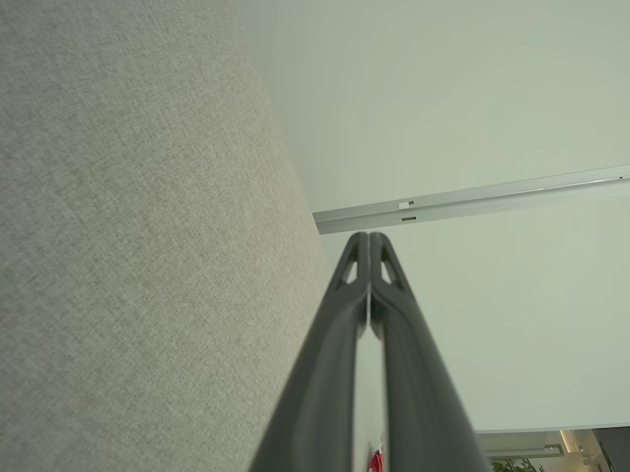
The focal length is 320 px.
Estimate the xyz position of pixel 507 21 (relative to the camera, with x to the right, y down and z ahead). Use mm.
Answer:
(326, -368, 485)

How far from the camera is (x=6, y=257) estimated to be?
130mm

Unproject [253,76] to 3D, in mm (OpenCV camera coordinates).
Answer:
(-61, -161, 323)

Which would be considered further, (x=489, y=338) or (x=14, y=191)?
(x=489, y=338)

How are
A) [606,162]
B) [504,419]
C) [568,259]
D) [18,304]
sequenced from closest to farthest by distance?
[18,304] < [606,162] < [568,259] < [504,419]

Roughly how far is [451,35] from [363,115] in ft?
0.706

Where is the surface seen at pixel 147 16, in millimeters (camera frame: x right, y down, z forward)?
(-104, -137, 202)

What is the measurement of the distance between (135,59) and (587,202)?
0.794m

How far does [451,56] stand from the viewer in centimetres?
54.4

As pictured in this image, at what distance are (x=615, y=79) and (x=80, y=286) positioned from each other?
759 millimetres

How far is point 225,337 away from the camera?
23.6cm

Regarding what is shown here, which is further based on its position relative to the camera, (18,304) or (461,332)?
(461,332)

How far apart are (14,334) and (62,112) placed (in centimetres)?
9.5

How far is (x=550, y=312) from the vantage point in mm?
776

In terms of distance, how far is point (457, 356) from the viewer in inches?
37.96

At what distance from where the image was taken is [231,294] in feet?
0.814

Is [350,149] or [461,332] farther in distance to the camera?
[461,332]

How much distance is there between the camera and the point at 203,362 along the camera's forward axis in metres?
0.214

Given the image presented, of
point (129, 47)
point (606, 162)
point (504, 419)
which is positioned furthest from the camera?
point (504, 419)

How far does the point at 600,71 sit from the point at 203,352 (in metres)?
0.715

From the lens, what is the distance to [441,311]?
883mm

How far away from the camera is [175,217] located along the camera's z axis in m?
0.206

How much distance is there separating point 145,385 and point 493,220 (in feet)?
2.392
